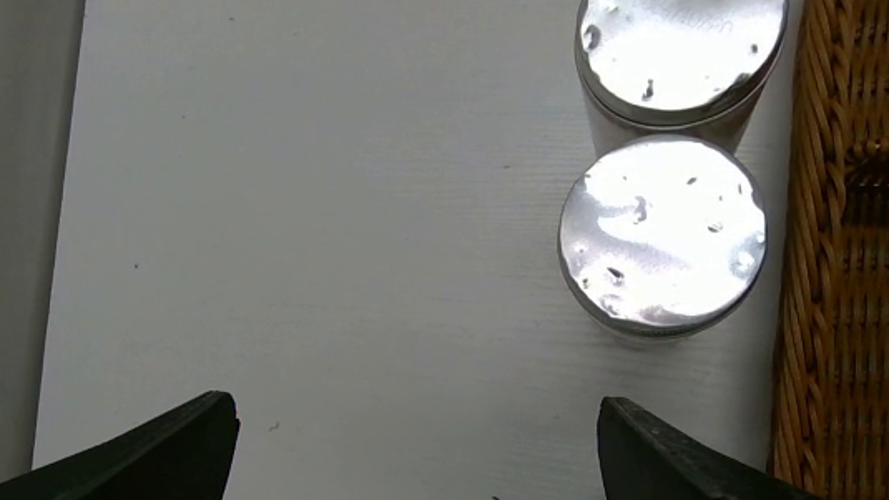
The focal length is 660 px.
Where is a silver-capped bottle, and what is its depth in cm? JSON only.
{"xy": [683, 15], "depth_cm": 18.5}
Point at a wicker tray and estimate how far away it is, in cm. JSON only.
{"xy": [878, 346], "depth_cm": 29.1}
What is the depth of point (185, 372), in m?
0.404
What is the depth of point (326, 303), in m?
0.376
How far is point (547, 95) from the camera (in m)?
0.345
